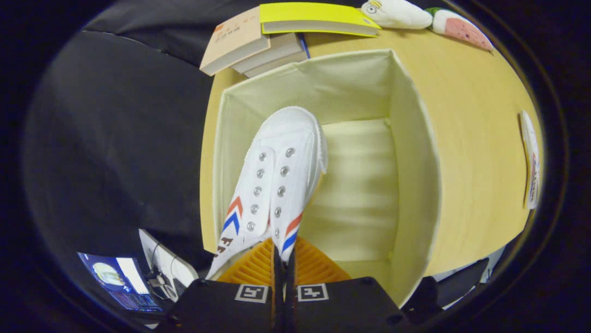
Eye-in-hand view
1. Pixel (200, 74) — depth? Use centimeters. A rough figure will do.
63 centimeters.
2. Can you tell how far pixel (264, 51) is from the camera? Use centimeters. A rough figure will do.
27 centimeters.
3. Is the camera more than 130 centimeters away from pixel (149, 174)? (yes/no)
No.
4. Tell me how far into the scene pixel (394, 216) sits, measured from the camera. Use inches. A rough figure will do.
9 inches.
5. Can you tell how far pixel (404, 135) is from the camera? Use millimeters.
178 millimeters.
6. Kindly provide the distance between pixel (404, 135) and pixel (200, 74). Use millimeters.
864 millimeters.
